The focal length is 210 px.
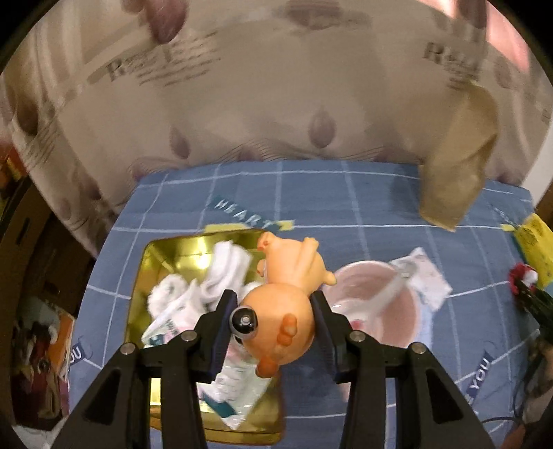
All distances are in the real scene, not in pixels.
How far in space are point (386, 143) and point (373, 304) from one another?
326 mm

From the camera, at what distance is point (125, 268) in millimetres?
288

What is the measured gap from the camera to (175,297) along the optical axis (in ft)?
0.68

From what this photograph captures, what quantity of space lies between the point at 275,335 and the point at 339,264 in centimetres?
20.0

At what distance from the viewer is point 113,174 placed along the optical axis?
0.39m

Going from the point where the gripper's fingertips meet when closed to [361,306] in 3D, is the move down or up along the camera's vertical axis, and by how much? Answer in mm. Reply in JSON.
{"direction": "down", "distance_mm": 35}

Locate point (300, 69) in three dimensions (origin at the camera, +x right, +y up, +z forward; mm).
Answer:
(43, 262, 250)

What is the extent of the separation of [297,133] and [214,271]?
0.28 metres

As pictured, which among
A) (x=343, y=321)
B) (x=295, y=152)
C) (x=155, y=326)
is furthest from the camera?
(x=295, y=152)

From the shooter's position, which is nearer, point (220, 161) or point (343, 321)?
point (343, 321)

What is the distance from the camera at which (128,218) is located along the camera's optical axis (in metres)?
0.35

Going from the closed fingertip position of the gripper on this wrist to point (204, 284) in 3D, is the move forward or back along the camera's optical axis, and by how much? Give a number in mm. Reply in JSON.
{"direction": "forward", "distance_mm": 77}

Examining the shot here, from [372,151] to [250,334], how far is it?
411mm

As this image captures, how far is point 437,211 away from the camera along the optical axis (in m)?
0.27

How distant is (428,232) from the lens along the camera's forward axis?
276 mm

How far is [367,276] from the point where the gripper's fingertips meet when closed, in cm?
10.6

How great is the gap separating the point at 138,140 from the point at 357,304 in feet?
1.62

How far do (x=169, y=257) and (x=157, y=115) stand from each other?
27.0cm

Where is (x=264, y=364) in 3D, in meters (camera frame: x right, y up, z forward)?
(-0.004, -0.057, 0.083)

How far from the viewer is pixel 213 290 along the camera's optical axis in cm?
20.7

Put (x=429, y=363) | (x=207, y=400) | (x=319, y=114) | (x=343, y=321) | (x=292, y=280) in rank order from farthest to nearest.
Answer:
1. (x=319, y=114)
2. (x=207, y=400)
3. (x=292, y=280)
4. (x=343, y=321)
5. (x=429, y=363)

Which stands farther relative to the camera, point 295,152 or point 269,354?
point 295,152

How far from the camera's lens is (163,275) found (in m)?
0.27

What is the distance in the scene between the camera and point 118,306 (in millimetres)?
251

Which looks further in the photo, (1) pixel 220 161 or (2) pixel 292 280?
(1) pixel 220 161

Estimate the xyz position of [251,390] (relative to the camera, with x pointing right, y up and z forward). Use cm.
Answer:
(-1.8, -13.2, 15.1)

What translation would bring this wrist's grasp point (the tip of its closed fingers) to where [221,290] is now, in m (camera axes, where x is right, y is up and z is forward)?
(-0.052, -0.019, 0.079)
